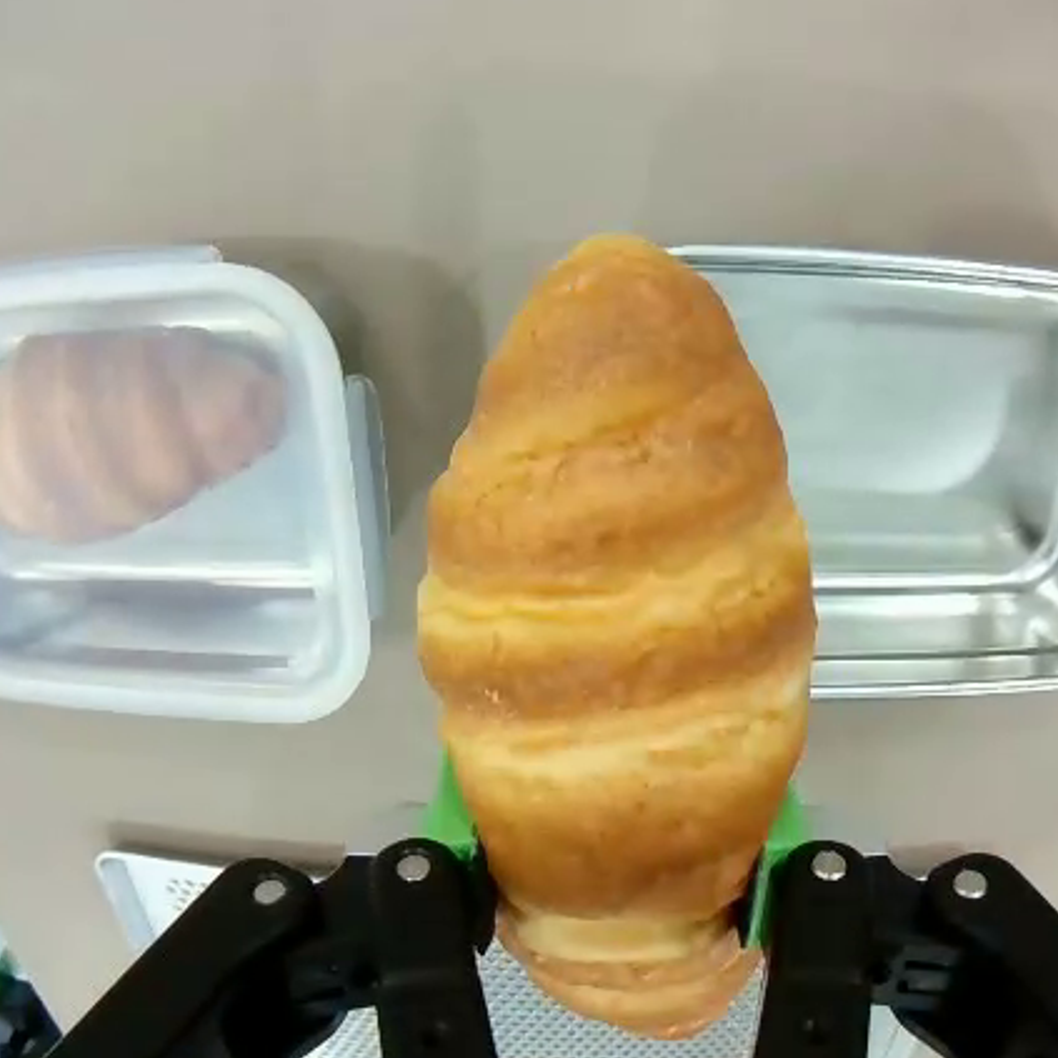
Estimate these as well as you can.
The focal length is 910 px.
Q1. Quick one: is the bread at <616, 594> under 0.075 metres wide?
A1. Yes.

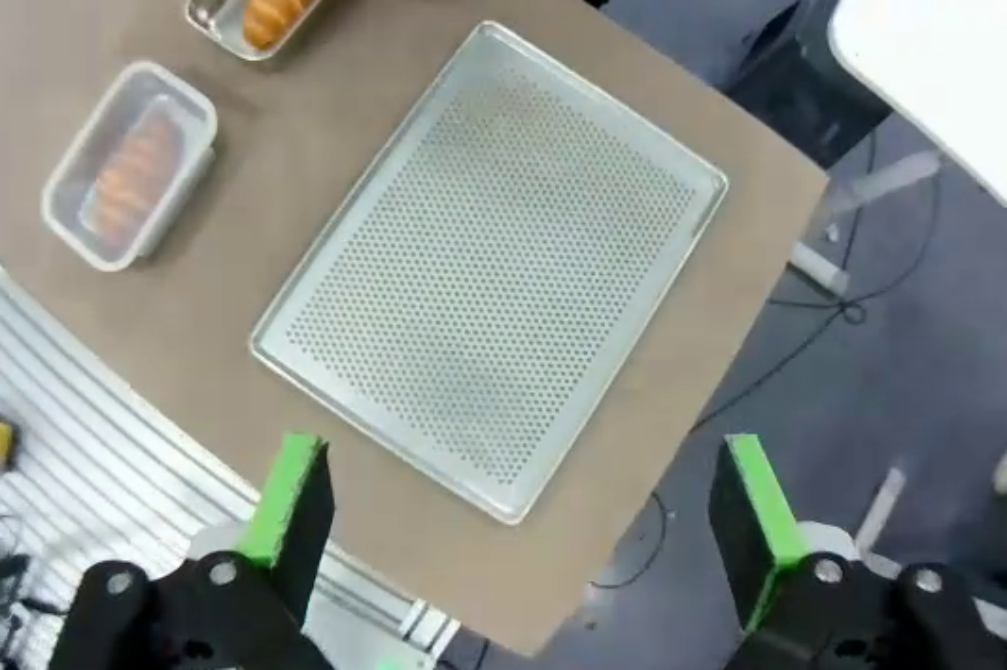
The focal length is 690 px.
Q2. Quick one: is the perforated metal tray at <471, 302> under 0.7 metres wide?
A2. Yes.

